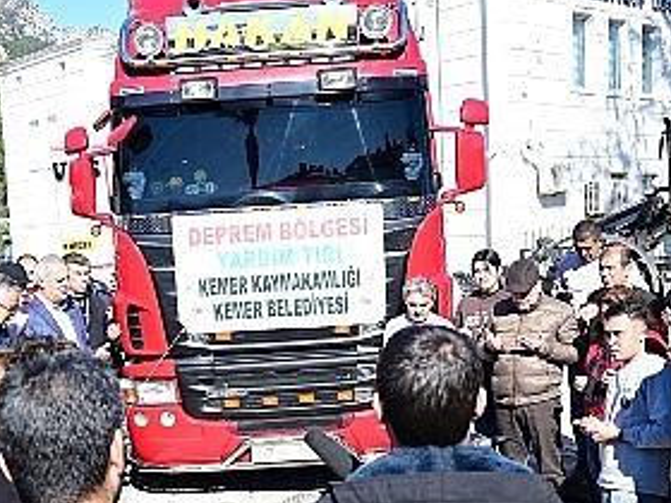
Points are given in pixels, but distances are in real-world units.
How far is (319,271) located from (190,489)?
2273 millimetres

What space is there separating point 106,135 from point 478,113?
2.81 metres

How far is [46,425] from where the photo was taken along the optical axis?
2.12 m

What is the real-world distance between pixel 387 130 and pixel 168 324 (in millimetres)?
2162

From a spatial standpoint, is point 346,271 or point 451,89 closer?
point 346,271

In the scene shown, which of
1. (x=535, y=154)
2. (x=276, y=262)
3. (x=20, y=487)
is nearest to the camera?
(x=20, y=487)

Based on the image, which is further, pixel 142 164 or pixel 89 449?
pixel 142 164

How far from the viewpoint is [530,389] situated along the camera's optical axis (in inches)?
288

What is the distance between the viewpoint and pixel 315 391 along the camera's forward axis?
26.4 ft

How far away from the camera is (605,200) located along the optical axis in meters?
25.6

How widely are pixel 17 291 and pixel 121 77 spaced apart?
1796 mm

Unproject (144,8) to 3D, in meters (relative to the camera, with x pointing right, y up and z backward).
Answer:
(-1.45, 1.84, -8.41)

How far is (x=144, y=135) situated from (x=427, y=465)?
19.9 feet

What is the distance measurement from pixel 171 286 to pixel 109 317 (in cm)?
249

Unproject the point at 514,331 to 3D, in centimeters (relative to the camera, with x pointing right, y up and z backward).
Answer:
(117, -53, -731)

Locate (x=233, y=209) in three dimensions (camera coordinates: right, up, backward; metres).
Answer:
(-0.74, 0.30, -8.01)

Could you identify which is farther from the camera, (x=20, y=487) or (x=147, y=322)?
(x=147, y=322)

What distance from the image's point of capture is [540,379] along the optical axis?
731 cm

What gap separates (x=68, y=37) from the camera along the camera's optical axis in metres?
32.5

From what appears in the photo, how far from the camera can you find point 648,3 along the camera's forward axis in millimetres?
26505

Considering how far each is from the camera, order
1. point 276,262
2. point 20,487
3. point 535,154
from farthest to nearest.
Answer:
point 535,154
point 276,262
point 20,487

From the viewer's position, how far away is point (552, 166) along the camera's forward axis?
23.7 meters

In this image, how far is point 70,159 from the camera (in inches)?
332
